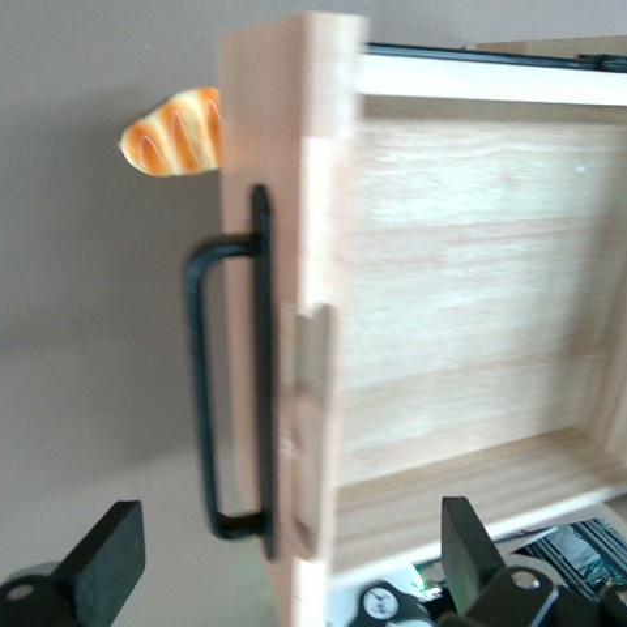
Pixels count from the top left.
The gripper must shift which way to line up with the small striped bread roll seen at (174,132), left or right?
left
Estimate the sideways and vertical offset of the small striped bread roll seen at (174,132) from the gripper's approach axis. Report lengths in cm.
left: 10.4; up: 15.8
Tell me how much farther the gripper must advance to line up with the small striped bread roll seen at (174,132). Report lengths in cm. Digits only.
25.8
